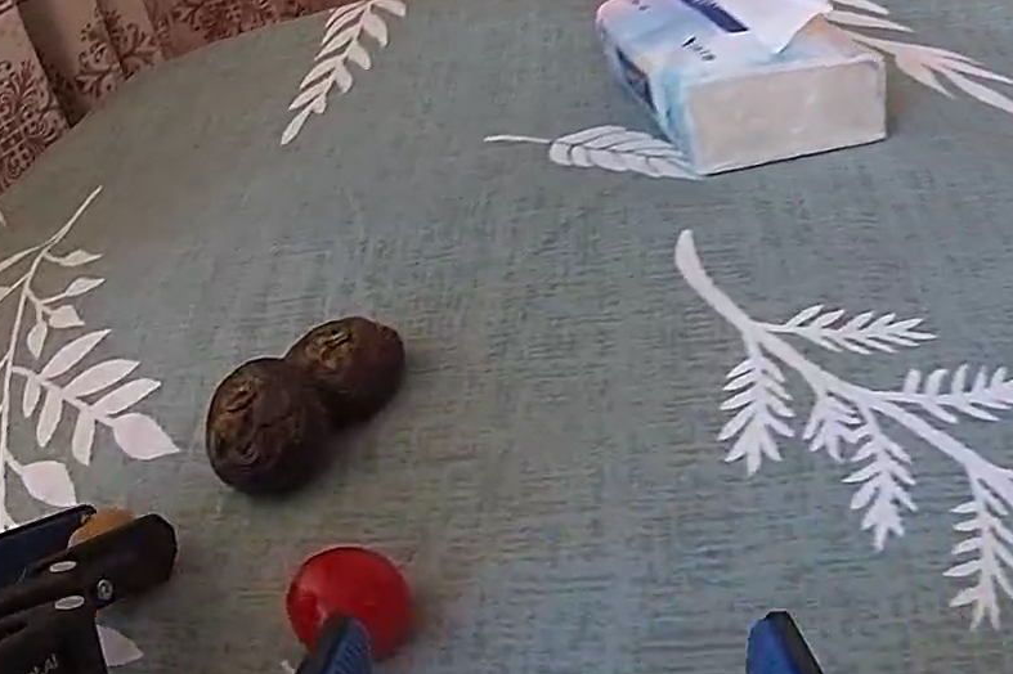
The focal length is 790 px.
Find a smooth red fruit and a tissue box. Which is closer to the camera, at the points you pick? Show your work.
Smooth red fruit: pixel (355, 584), depth ≈ 18.0 cm
Tissue box: pixel (735, 102), depth ≈ 28.5 cm
Depths: 18.0 < 28.5
Answer: smooth red fruit
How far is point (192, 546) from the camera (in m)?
0.223
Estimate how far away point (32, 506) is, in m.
0.247
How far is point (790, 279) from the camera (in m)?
0.254
